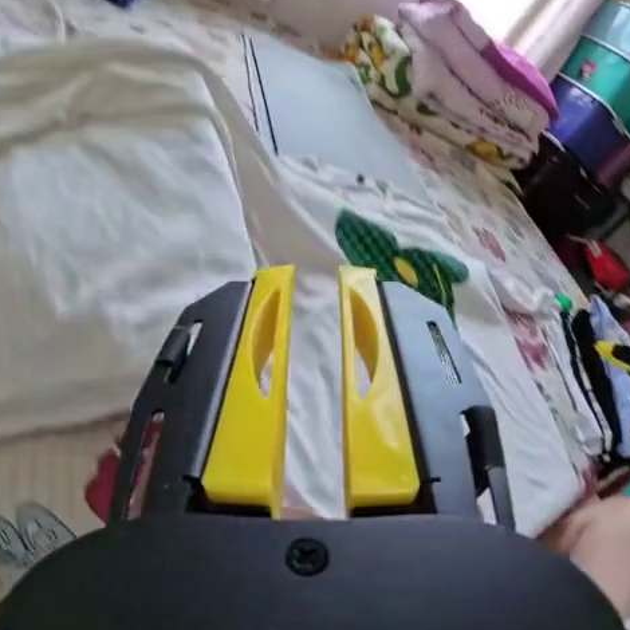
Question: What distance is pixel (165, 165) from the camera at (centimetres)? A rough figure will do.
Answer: About 27 centimetres.

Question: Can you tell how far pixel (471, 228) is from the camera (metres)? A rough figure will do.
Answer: About 1.03 metres.

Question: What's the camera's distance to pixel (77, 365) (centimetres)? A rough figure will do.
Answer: About 20 centimetres.

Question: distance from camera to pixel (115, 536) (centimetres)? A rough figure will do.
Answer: About 5 centimetres.

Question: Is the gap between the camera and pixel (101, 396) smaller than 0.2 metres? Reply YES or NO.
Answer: NO.

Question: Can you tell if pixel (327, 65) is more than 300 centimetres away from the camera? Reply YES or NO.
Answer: NO.

